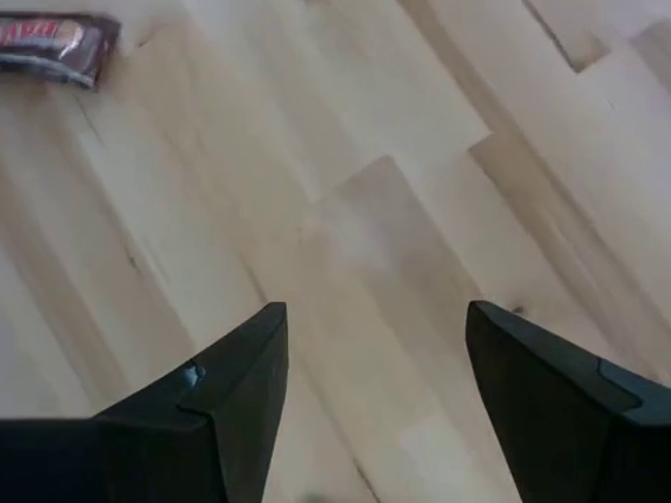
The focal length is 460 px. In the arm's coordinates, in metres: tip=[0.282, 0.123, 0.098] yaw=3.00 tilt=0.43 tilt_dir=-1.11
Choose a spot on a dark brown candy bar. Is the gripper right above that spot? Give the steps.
Dark brown candy bar: at (52, 46)
Spot straight below the gripper: (428, 286)
Error right in the image ≈ -0.178 m
Error up in the image ≈ 0.117 m
Image right, in the arm's axes = (cos(yaw), sin(yaw)) = (cos(3.00), sin(3.00)) = (-0.990, 0.141)
Image up, in the arm's axes = (-sin(yaw), cos(yaw)) = (-0.141, -0.990)
Move = error right × image right + error up × image up = -0.178 × (-0.990, 0.141) + 0.117 × (-0.141, -0.990) = (0.160, -0.141) m
Target = tip + move = (0.282, 0.123) + (0.160, -0.141) = (0.442, -0.018) m
Distance to move = √(0.160² + (-0.141)²) = 0.213 m
Lined up (within 0.02 m)? 0.213 ≥ 0.02, so no
